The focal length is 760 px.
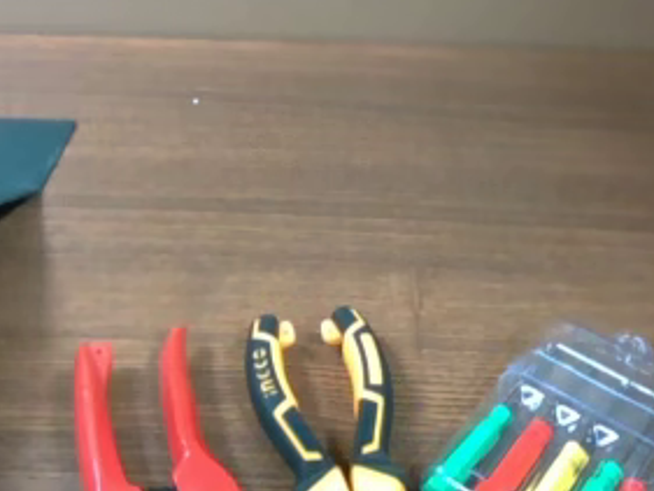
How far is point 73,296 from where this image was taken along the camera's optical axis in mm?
360

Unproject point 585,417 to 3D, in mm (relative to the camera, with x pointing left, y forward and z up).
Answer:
(-101, 287, -68)

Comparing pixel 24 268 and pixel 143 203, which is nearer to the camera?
pixel 24 268

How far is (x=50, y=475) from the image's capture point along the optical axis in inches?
10.98

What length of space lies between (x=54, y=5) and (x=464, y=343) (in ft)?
1.40

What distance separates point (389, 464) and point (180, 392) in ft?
0.28

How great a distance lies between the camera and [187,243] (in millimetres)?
395

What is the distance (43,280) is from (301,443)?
170 millimetres

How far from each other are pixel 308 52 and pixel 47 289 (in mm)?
300

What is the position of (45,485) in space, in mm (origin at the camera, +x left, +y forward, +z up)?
(103, 276, -88)

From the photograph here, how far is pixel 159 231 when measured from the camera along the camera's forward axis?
40.2cm

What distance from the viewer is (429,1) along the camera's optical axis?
0.58 m

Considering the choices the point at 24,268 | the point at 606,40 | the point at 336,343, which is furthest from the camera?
the point at 606,40

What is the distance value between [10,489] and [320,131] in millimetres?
291

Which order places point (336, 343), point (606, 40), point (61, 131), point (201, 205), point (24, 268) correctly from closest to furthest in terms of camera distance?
point (336, 343) < point (24, 268) < point (201, 205) < point (61, 131) < point (606, 40)

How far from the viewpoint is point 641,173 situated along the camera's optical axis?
46.1 cm

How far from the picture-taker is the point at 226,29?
1.960ft

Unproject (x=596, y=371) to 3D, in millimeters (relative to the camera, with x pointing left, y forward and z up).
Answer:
(-111, 302, -52)

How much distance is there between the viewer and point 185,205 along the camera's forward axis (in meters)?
0.42

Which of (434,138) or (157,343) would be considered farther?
(434,138)

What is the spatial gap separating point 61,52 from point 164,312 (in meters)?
0.30

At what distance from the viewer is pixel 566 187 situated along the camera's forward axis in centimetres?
44.5

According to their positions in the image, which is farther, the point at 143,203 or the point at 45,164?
the point at 45,164
